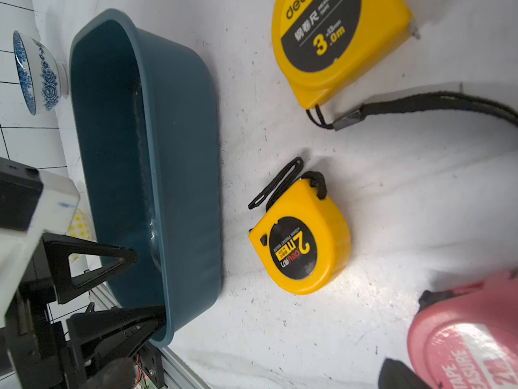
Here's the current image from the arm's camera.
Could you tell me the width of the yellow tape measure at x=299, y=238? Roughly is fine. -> Roughly 6 cm
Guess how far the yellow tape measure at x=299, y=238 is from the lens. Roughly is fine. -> Roughly 15 cm
